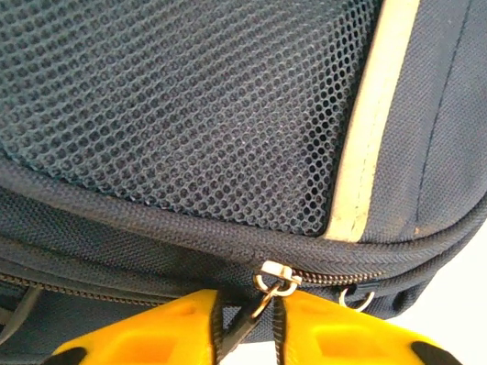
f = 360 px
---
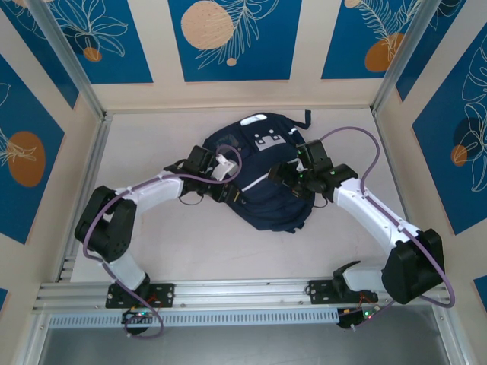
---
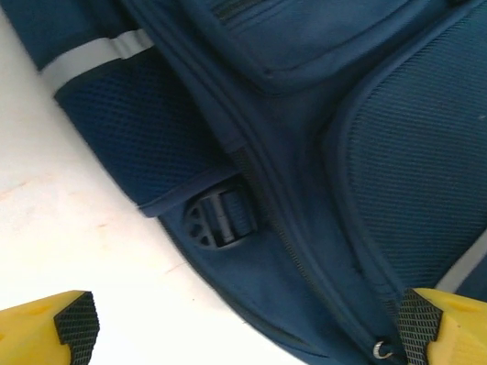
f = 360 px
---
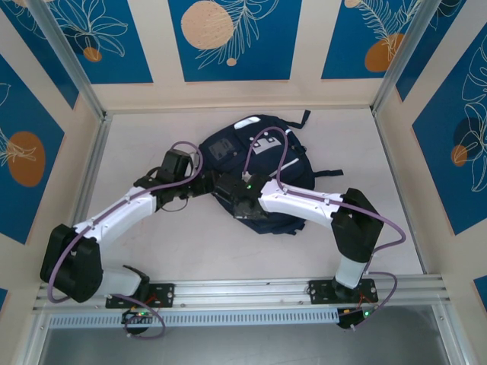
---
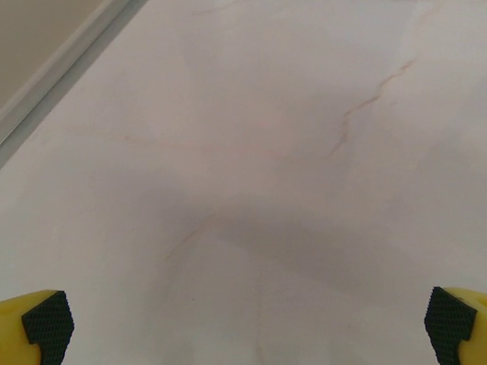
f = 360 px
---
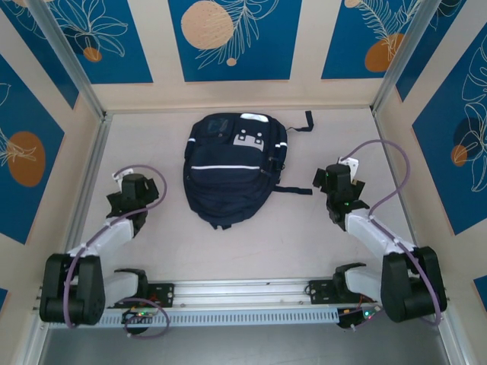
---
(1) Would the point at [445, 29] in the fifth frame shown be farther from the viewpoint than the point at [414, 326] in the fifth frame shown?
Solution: yes
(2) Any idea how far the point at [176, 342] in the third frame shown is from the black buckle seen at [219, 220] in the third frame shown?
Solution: 3.4 inches
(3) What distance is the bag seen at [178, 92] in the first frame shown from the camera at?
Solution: 2.8 inches
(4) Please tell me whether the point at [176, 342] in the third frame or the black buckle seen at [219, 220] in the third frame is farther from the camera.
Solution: the point at [176, 342] in the third frame
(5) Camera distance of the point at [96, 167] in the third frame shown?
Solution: 7.4 inches
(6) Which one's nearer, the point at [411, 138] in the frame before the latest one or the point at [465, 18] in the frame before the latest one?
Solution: the point at [411, 138] in the frame before the latest one
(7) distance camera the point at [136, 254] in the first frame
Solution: 3.3 inches
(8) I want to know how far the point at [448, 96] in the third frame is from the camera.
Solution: 7.0 inches
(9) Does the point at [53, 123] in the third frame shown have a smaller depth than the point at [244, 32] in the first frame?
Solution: no
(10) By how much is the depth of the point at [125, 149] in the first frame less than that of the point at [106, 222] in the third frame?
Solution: 4.7 inches
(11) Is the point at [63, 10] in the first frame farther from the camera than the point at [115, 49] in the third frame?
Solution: no
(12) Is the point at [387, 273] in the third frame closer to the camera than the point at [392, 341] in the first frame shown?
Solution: no
